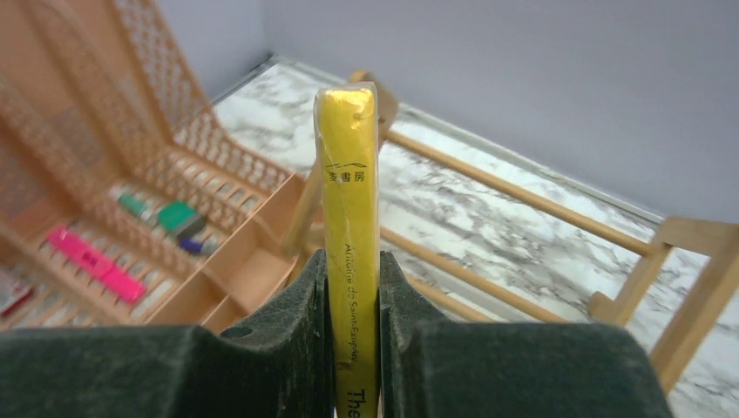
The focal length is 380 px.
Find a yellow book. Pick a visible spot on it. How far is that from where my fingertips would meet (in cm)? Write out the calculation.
Where the fingertips would meet: at (358, 259), depth ~ 14.9 cm
Yellow book: at (345, 109), depth ~ 8.5 cm
Forward = object depth - fingertip depth = 8.5 - 14.9 = -6.4 cm
Right of the fingertips ~ -0.1 cm
Down from the fingertips ~ -4.2 cm
Total distance = sqrt(forward**2 + right**2 + down**2) = sqrt((-6.4)**2 + (-0.1)**2 + (-4.2)**2) = 7.7 cm
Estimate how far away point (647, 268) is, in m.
0.397
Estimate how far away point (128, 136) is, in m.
0.534
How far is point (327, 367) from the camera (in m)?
0.097
